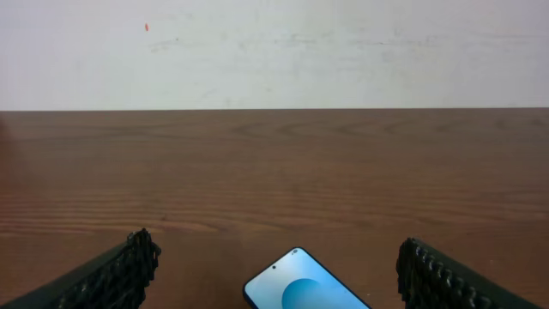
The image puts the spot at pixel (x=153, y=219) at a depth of 331 mm.
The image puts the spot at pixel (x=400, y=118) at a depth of 587 mm.
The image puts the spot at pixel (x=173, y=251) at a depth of 292 mm.
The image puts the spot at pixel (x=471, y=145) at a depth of 494 mm.
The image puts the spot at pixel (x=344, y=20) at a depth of 534 mm.
